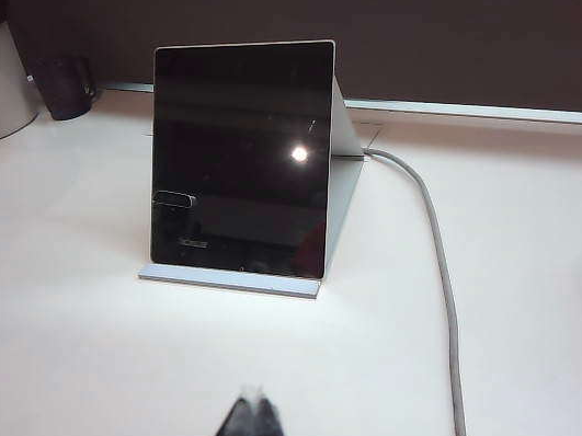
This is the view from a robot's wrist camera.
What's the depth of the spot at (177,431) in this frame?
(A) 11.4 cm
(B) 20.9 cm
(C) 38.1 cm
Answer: C
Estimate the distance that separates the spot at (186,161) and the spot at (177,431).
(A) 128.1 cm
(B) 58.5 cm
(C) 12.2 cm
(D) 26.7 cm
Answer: D
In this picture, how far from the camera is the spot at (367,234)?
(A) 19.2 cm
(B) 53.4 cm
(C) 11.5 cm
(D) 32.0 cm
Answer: B
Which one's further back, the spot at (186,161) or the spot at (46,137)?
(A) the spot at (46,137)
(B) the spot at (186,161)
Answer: A
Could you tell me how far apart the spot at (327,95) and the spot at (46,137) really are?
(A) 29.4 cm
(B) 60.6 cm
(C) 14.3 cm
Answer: B
